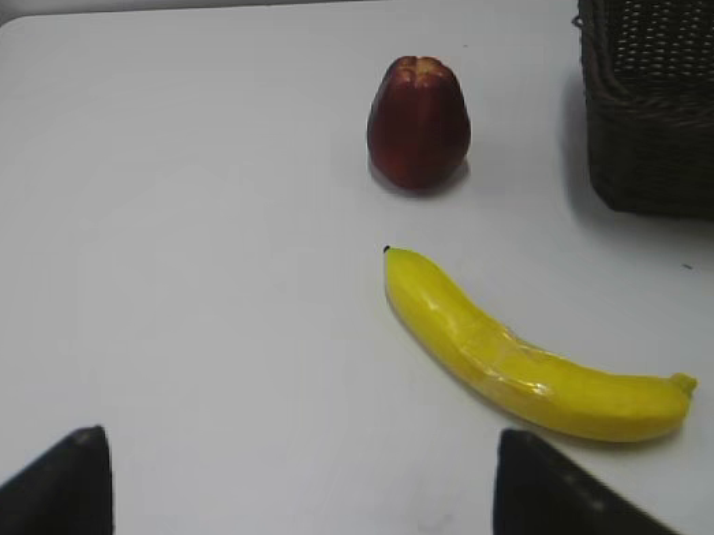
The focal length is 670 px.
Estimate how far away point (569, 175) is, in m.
0.510
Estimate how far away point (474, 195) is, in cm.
50.0
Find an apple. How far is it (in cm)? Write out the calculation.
Position in the image: (417, 122)
Endpoints: (418, 56), (418, 193)
Apparent size = 193 - 56 = 137 px
True size ≈ 9.6 cm
Depth = focal length × true size / apparent size = 670 × 9.6 / 137 = 46.9 cm
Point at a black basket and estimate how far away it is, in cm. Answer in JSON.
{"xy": [655, 108], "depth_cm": 39.5}
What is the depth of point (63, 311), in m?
0.445
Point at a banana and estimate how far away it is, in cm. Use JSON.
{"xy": [524, 366], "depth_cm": 36.5}
